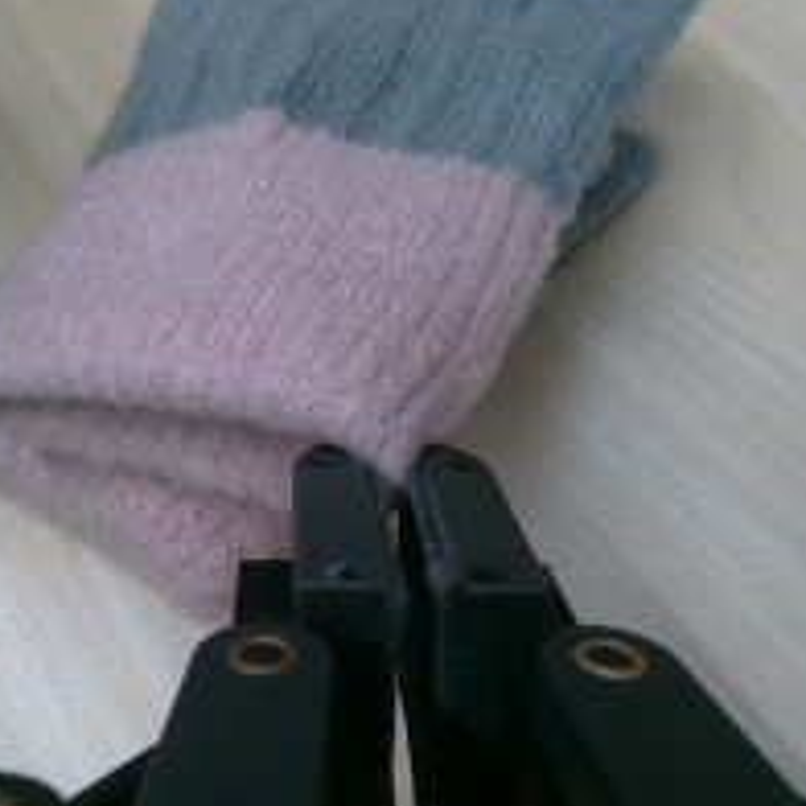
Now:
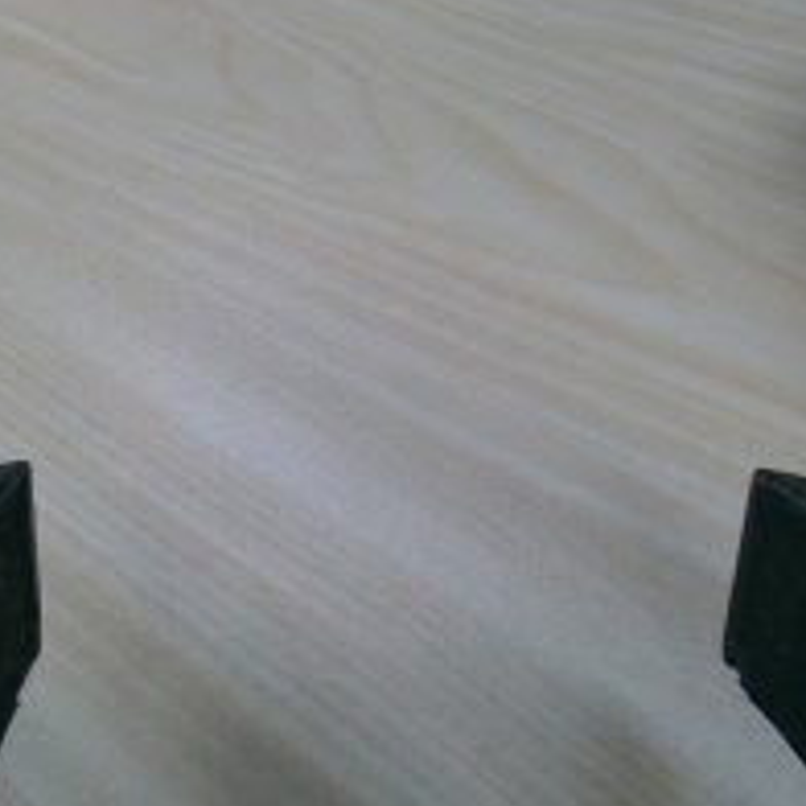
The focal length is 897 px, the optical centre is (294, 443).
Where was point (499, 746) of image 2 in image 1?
out of view
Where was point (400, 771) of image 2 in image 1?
out of view
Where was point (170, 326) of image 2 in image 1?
[620, 549]
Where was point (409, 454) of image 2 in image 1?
out of view
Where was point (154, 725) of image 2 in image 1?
out of view
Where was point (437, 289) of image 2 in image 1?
out of view
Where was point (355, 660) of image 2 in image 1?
out of view
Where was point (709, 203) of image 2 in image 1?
out of view
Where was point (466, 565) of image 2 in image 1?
out of view
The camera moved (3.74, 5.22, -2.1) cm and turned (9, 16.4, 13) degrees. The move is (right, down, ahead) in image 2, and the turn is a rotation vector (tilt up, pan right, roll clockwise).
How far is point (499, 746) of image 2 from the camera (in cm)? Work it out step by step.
Same point in image 1: out of view, so can't triangulate
Depth by eye ≈ 11.8 cm
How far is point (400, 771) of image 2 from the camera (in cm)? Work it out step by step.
Same point in image 1: out of view, so can't triangulate
Depth by eye ≈ 11.8 cm
